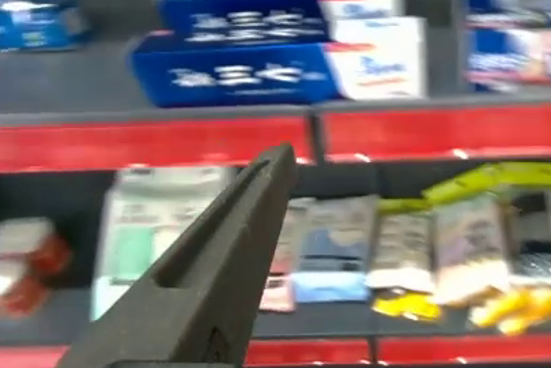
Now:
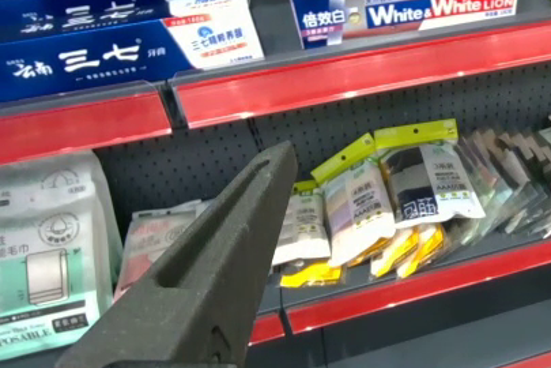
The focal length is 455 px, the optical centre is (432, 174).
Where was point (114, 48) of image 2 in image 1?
[269, 67]
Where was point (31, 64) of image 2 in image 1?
[190, 74]
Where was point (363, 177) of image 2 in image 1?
[482, 213]
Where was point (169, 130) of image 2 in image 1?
[311, 158]
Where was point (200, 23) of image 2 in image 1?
[362, 52]
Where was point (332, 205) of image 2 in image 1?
[443, 235]
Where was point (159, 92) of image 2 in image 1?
[307, 118]
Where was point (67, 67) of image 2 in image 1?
[223, 81]
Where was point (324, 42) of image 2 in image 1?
[490, 87]
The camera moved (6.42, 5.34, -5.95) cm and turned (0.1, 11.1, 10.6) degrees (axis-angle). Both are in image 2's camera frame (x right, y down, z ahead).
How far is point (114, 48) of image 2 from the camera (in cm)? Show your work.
In image 1: (269, 67)
Lens distortion: small
With the camera's turn undone = (269, 67) rotated by (-0.1, -11.1, -10.6) degrees = (142, 101)
Parallax in y = 101 - 48 = 53 px
Pixels from centre = 101 - 174 = -73 px
Depth = (focal length · move down - pixels from centre · move ahead) / parallax = (455 · 5.34 - (-73) · (-5.95)) / 53 = (2429.7 - 434.35) / 53 = 1995.35 / 53 = 37.6 cm
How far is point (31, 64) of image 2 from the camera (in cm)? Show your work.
In image 1: (190, 74)
Lens distortion: small
With the camera's turn undone = (190, 74) rotated by (-0.1, -11.1, -10.6) degrees = (45, 122)
Parallax in y = 122 - 64 = 58 px
Pixels from centre = 122 - 174 = -52 px
Depth = (focal length · move down - pixels from centre · move ahead) / parallax = (455 · 5.34 - (-52) · (-5.95)) / 58 = (2429.7 - 309.4) / 58 = 2120.3 / 58 = 36.6 cm
